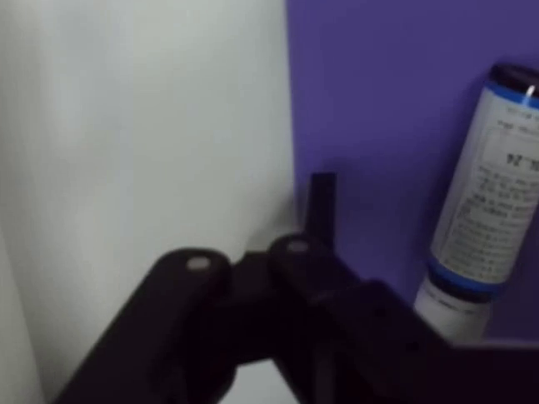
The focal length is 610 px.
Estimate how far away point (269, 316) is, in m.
0.116
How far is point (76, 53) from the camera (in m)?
0.160
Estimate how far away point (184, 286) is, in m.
0.107
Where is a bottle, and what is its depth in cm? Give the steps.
Position in the image: (501, 187)
Edge pixels: (447, 190), (532, 218)
Size in the image = √((532 − 447)² + (218 − 190)²) = 89 px
Actual size ≈ 2.4 cm
Depth = focal length × actual size ÷ size in the image = 610 × 2.4 ÷ 89 = 16.4 cm
